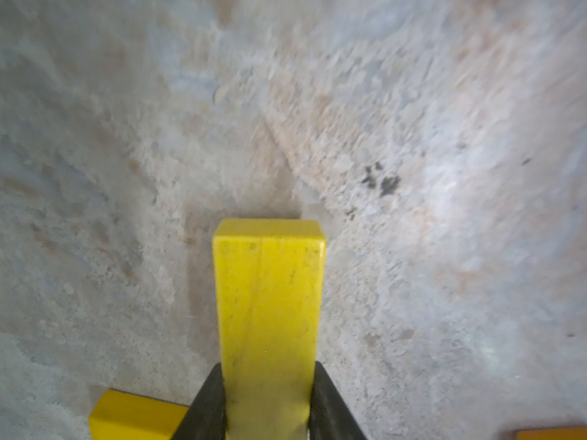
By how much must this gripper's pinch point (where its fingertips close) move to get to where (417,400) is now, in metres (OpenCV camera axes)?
(0.066, 0.023, 0.023)

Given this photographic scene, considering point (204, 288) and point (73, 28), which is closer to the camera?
point (73, 28)

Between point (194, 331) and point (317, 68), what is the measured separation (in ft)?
0.321

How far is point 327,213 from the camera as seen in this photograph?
0.262ft

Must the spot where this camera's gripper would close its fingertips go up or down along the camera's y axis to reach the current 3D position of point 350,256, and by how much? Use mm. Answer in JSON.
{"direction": "up", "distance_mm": 42}

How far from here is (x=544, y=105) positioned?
0.071m

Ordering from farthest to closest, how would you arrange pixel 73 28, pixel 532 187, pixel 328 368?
pixel 328 368, pixel 532 187, pixel 73 28

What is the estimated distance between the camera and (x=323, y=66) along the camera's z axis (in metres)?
0.065

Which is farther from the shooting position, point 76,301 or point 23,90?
point 76,301

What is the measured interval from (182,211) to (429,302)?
0.093m

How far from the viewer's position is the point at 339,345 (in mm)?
102

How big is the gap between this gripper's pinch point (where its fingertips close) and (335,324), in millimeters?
30

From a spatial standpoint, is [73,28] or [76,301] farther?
[76,301]

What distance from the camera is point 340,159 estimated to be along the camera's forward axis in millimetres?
74

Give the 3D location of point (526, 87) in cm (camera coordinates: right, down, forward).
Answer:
(5.7, -3.1, 6.9)

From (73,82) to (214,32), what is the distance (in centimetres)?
4.1

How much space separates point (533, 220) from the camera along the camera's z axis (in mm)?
83

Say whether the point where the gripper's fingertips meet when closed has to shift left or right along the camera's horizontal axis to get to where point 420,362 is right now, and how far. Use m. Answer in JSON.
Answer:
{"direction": "right", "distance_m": 0.062}

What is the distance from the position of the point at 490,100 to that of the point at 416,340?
3.17 inches

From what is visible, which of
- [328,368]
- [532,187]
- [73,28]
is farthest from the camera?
[328,368]

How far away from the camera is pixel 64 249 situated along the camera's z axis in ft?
0.265

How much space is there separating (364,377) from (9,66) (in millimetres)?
158

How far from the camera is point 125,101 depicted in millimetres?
65

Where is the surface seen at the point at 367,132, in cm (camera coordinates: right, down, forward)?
(2.0, -2.2, 7.1)

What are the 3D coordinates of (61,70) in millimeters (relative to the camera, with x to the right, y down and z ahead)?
(-62, -38, 61)

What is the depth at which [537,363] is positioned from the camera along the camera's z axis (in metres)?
0.107

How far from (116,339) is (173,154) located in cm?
8.3
